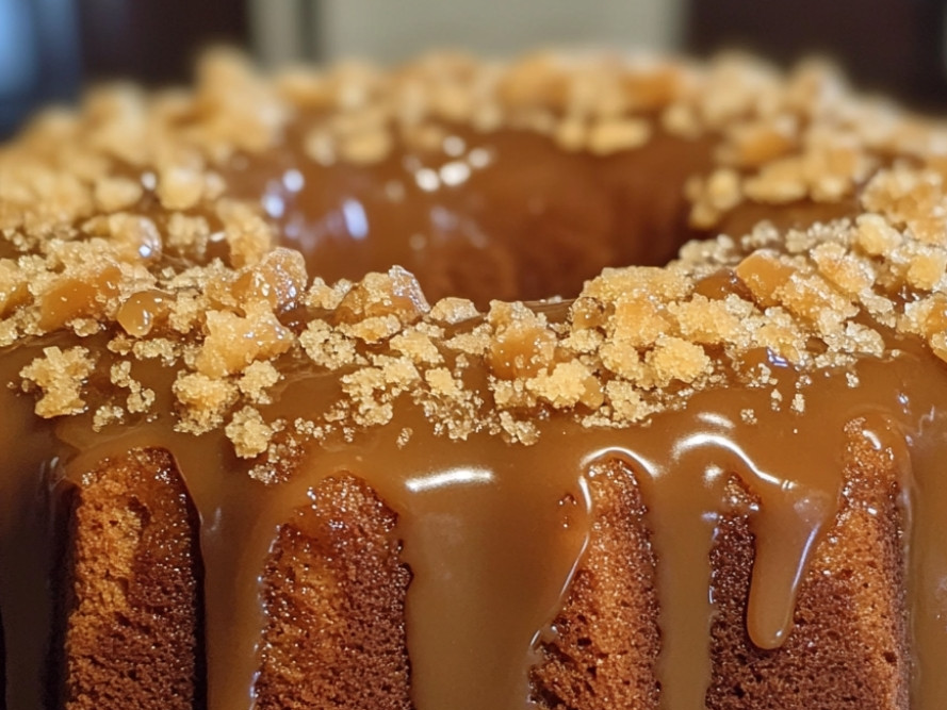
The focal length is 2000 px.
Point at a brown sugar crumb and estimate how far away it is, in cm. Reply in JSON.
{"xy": [59, 380], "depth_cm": 32.8}
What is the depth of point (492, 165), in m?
0.49
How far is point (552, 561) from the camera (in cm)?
31.3
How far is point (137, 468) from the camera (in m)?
0.32
